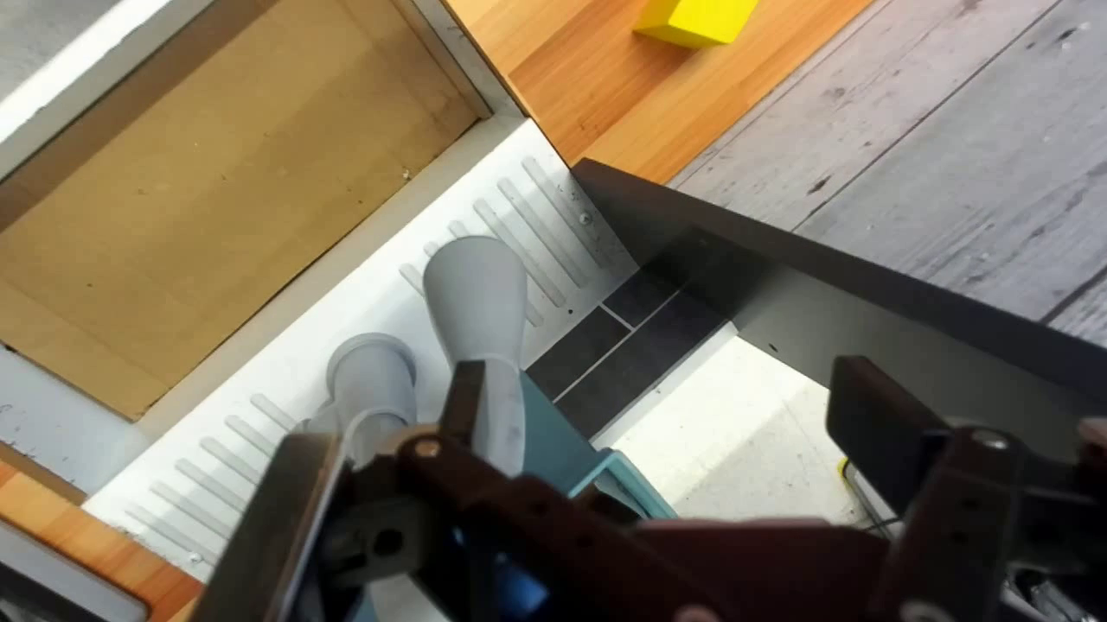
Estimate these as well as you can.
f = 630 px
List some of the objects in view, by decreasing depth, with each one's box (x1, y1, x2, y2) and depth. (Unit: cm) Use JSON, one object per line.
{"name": "black panel", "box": [527, 308, 630, 399], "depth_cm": 36.1}
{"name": "white ribbed drying rack", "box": [84, 120, 634, 581], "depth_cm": 35.5}
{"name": "gray plastic bottle", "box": [304, 333, 417, 466], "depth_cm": 33.1}
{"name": "black panel", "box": [555, 292, 726, 437], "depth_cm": 31.9}
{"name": "black panel", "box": [573, 160, 1107, 458], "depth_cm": 20.6}

